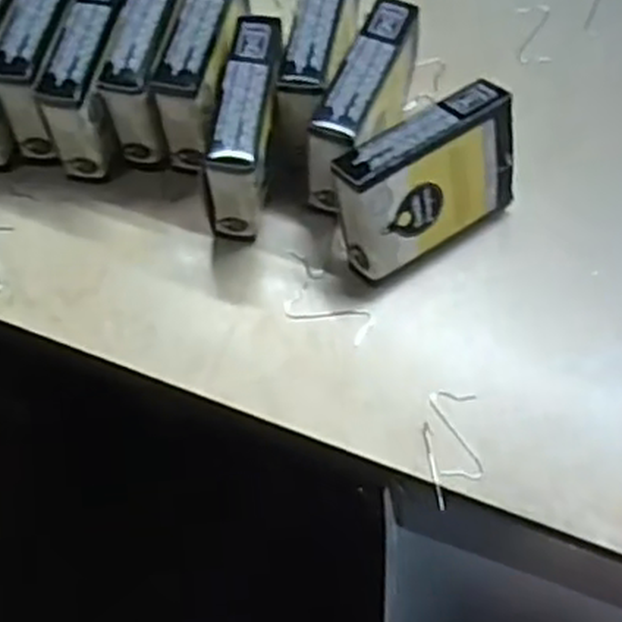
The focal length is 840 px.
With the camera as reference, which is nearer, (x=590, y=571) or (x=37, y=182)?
(x=590, y=571)

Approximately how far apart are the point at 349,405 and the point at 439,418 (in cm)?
3.5

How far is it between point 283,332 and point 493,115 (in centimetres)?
11.7

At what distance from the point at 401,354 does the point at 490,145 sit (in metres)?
0.088

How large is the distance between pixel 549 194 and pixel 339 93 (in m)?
0.111

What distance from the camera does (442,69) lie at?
1.338 feet

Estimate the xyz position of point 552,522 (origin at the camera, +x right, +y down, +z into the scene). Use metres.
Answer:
(0.089, 0.078, 0.316)

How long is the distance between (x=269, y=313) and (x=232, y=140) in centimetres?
7.3

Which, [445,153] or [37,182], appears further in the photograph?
[37,182]

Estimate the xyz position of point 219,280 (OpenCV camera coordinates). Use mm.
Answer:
(-39, -13, 355)

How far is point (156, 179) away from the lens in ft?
1.233

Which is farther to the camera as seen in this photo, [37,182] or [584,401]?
[37,182]

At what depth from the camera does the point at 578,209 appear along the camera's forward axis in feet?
1.232

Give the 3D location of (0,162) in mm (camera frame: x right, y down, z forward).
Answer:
(-138, -66, 367)

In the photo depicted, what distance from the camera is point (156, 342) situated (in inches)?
13.44

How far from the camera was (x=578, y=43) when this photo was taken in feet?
1.364

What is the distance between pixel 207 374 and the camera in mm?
336

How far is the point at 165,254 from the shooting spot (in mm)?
360

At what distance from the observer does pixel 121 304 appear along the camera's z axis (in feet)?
1.147

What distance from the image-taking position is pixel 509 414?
335 millimetres

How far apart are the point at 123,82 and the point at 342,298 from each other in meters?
0.124
